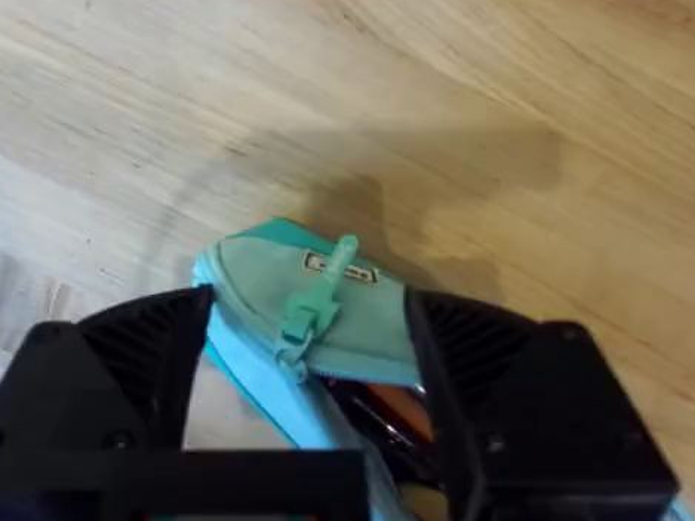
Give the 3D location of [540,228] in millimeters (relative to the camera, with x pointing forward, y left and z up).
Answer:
(286, -98, 16)

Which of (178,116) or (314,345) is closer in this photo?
(314,345)

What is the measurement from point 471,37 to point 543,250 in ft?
0.372

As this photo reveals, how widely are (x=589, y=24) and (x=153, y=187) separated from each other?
0.232 metres

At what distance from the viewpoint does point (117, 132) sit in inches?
10.36

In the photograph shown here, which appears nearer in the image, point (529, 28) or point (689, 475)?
point (529, 28)

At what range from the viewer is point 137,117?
0.864 feet

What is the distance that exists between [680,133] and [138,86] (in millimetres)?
274

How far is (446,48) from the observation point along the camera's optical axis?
10.75 inches

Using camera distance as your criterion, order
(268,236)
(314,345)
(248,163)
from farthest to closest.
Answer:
1. (248,163)
2. (268,236)
3. (314,345)

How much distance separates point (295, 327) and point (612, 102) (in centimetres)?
20.1

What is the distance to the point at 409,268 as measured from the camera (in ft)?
0.925

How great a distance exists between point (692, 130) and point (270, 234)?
219mm

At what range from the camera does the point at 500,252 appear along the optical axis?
0.935 feet

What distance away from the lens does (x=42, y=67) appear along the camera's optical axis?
0.257 metres

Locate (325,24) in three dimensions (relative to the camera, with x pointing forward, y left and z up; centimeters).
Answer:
(26.7, 1.1, 11.7)

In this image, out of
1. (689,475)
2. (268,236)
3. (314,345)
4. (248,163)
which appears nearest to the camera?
(314,345)

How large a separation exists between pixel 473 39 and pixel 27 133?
0.749 feet

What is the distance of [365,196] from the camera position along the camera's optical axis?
276mm

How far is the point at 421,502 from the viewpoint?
260mm

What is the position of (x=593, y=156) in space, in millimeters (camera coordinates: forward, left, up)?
(284, -124, 53)

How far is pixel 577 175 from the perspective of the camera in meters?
0.285

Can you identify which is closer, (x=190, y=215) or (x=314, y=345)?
(x=314, y=345)
